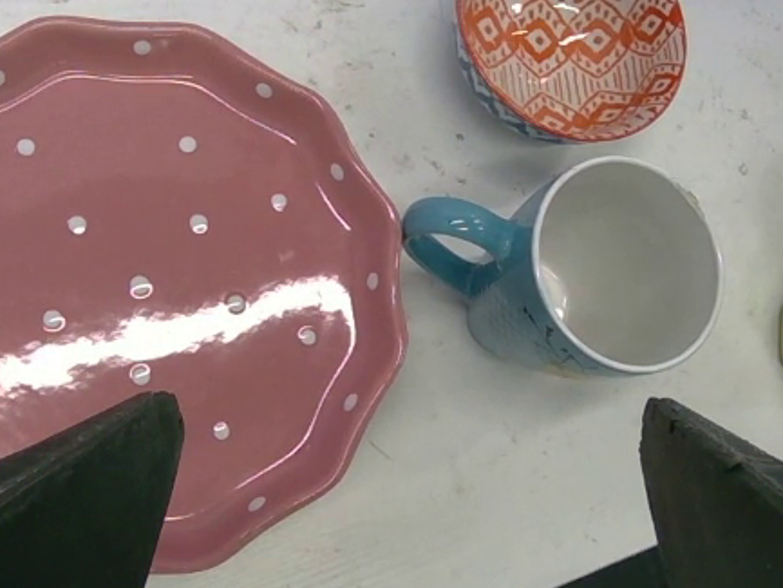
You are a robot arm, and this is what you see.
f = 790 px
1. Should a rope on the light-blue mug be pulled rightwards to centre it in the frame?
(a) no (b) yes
(a) no
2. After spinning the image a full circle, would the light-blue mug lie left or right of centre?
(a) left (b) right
(b) right
